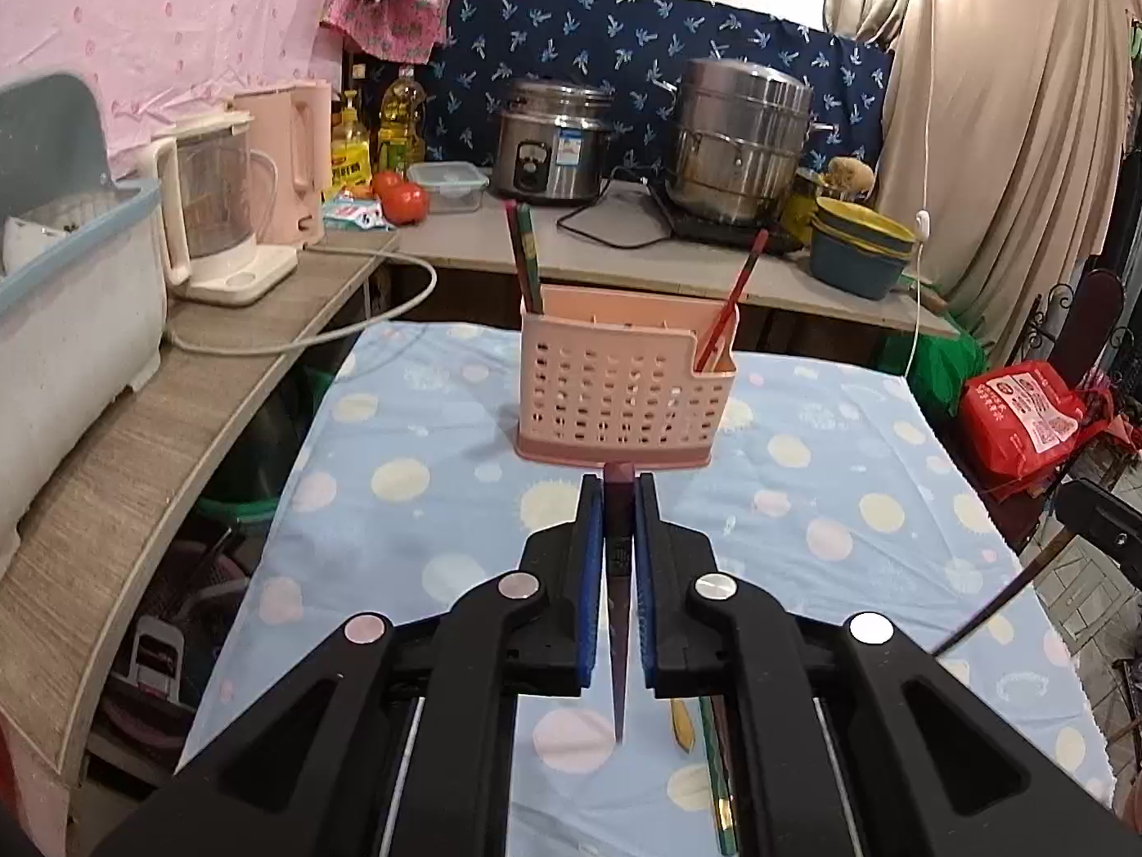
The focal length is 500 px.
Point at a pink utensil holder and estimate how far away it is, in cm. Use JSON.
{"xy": [609, 381], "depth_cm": 40.8}
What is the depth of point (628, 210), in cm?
110.5
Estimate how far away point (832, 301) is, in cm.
84.5
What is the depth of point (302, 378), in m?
0.66
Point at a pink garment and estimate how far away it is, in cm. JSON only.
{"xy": [369, 11], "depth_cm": 85.8}
